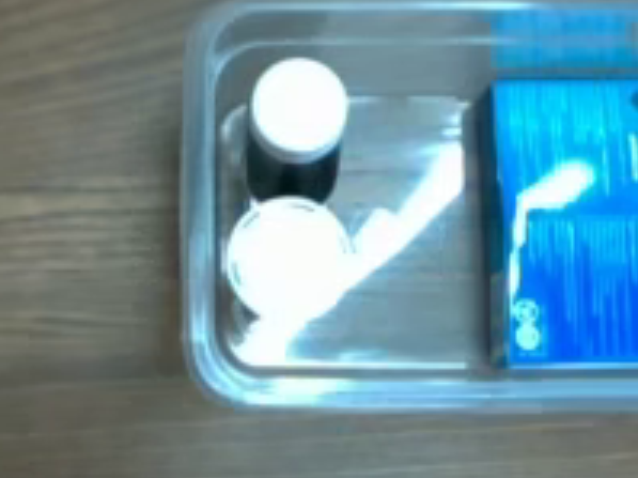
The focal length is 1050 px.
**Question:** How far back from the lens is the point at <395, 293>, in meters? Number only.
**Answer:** 0.430

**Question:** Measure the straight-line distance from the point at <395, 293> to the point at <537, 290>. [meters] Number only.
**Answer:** 0.058

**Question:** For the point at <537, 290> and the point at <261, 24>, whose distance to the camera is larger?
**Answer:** point at <537, 290>

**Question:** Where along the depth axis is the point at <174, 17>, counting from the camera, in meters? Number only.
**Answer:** 0.434

